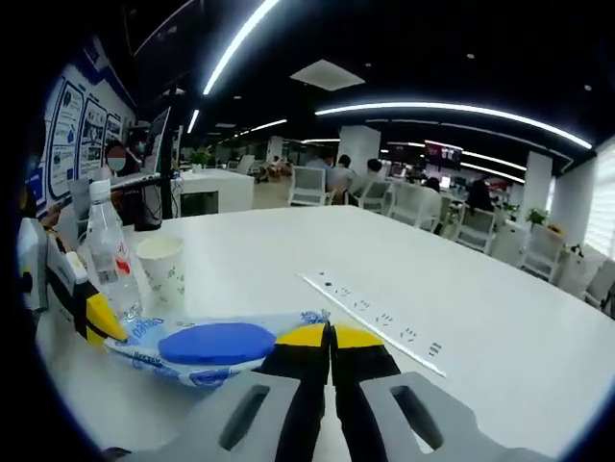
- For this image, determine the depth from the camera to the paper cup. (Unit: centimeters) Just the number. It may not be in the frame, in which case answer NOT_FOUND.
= 18.9
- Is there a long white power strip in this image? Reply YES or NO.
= YES
